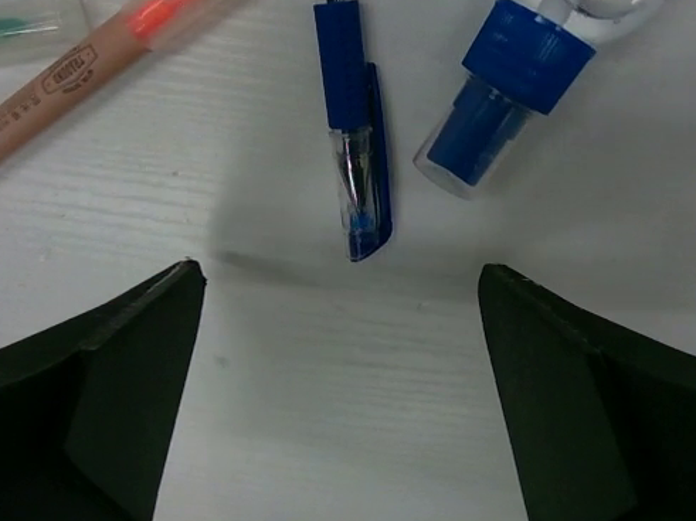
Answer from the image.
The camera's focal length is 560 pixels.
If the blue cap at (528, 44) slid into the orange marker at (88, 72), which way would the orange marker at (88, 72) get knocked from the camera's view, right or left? Left.
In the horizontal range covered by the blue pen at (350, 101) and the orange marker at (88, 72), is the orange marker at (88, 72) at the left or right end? Left.
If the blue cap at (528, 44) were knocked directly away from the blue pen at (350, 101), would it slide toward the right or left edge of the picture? Right.
